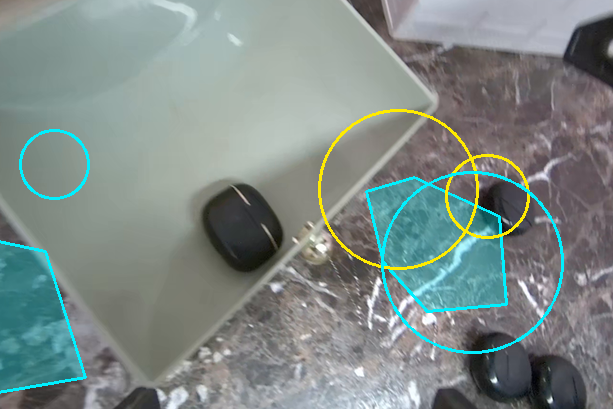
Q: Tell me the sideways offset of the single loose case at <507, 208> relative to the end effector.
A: 191 millimetres to the right
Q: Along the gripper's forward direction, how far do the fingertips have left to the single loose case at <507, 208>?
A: 199 millimetres
